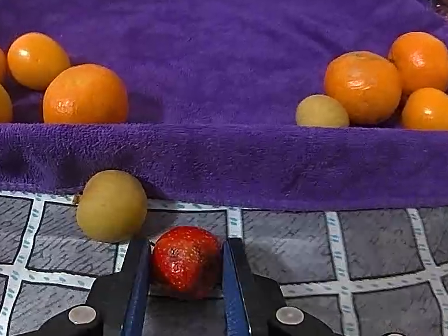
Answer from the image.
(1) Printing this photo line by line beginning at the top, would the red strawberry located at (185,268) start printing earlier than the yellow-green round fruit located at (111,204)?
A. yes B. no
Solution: B
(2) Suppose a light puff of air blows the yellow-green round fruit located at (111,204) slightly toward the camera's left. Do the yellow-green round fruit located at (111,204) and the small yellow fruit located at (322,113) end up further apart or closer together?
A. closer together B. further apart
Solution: B
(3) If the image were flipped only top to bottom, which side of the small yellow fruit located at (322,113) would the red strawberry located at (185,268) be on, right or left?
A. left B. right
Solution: A
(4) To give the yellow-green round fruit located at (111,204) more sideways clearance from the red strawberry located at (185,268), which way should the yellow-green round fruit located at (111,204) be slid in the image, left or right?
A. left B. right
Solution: A
